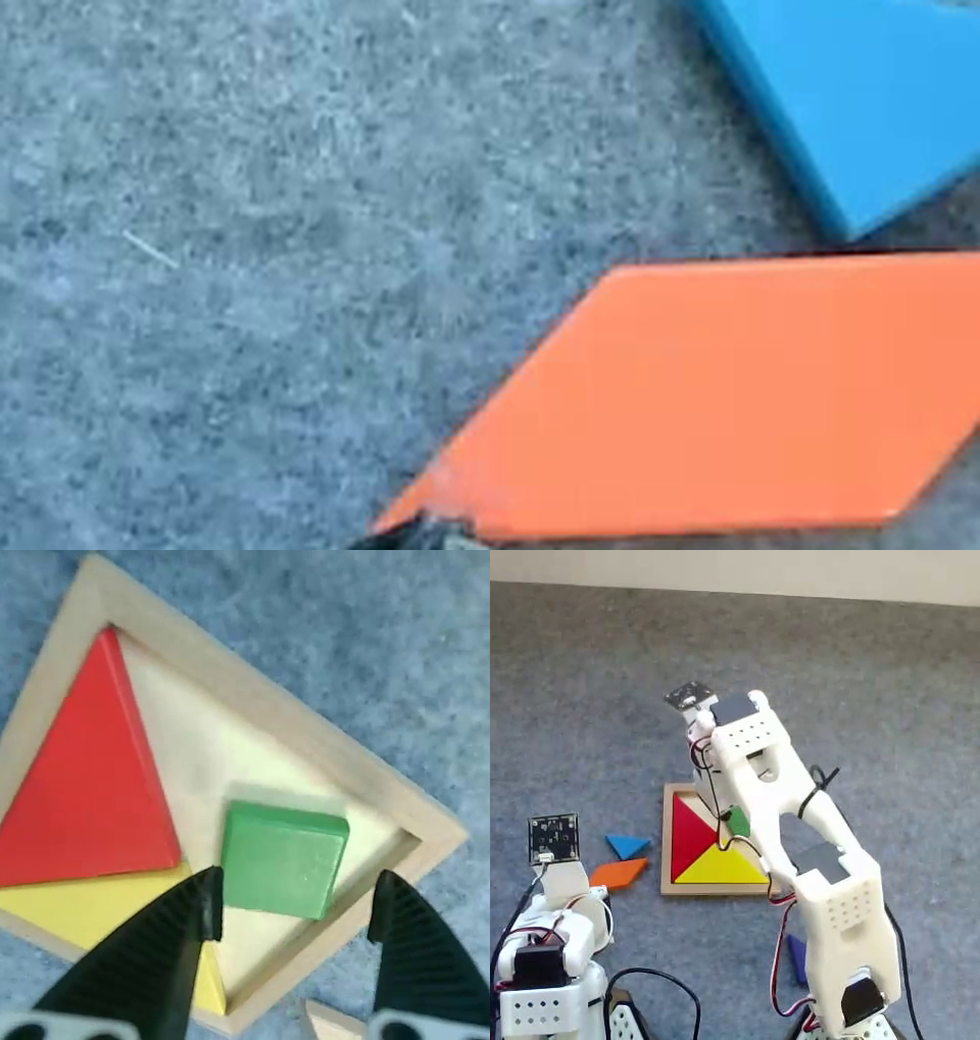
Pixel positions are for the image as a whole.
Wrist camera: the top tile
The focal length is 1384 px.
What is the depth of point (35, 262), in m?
0.138
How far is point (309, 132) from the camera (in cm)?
13.9
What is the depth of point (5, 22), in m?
0.140
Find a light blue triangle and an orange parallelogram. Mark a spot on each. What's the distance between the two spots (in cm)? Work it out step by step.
Light blue triangle: at (889, 96), depth: about 13.0 cm
Orange parallelogram: at (770, 398), depth: about 12.7 cm
Difference across the image: about 3.0 cm
Depth difference = 13.0 - 12.7 = 0.3 cm
Total distance = sqrt(difference across the image^2 + depth difference^2) = sqrt(3.0^2 + 0.3^2) = 3.0 cm
